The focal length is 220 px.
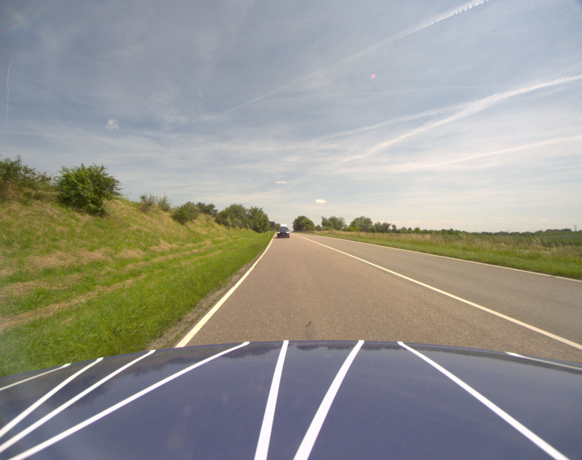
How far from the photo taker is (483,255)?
11.0 metres

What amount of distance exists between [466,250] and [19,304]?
17119 millimetres

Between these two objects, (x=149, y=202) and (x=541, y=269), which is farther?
(x=149, y=202)

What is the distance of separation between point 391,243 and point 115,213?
1833 cm

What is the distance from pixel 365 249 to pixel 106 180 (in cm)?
1494

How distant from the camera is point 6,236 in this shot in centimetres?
588

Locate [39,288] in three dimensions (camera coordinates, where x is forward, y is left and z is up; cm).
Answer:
(500, 579, -134)

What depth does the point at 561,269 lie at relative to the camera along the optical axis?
7196 mm

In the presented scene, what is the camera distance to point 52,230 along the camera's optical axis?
7271 mm

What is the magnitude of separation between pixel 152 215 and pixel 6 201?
26.2ft

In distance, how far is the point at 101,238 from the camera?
28.6ft

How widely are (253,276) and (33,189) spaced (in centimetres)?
848

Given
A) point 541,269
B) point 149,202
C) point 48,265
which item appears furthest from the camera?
point 149,202

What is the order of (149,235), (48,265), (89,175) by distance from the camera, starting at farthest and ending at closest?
1. (149,235)
2. (89,175)
3. (48,265)

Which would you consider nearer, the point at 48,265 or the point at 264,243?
the point at 48,265

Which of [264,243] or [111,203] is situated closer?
[111,203]

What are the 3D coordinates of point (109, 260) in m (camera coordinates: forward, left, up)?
(7.57, 6.30, -1.05)

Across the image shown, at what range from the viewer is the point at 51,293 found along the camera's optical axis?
5.06 m

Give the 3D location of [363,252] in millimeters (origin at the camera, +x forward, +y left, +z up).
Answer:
(13571, -4361, -1376)

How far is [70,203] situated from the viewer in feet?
29.9

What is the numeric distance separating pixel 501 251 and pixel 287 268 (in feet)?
32.5

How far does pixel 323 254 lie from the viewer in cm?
1309

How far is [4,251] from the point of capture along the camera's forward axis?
5457 millimetres
